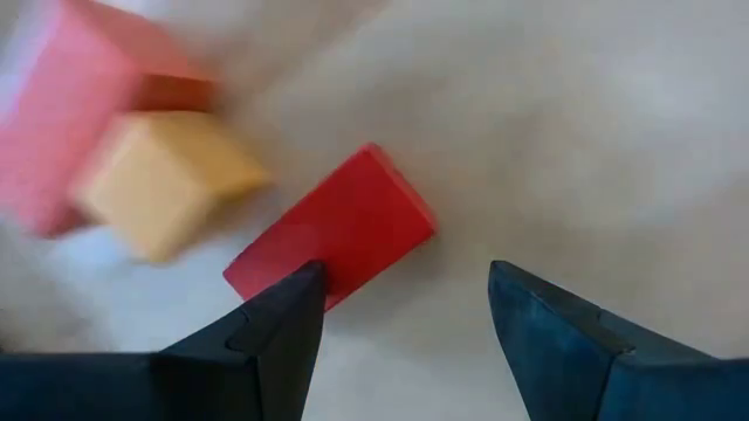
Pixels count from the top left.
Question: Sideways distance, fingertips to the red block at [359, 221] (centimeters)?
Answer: 1.4 centimeters left.

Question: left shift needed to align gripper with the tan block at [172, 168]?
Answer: Yes.

